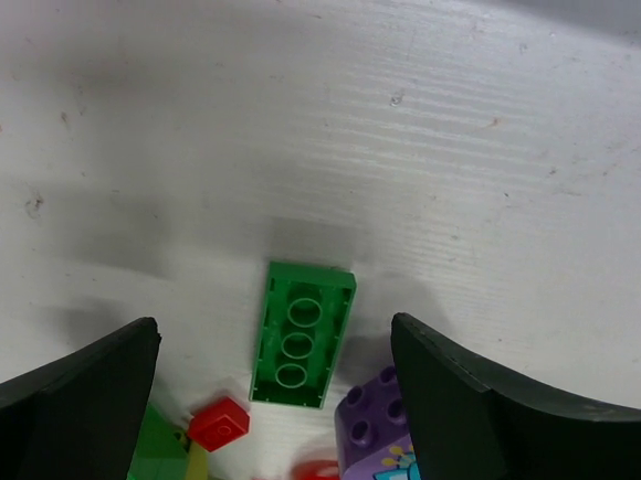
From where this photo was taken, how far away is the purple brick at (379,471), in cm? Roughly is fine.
It's 16 centimetres away.
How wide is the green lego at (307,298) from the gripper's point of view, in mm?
32 millimetres
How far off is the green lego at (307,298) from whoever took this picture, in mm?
It's about 159 millimetres away.
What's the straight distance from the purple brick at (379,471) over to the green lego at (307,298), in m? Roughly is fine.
Around 0.07 metres, point to point.
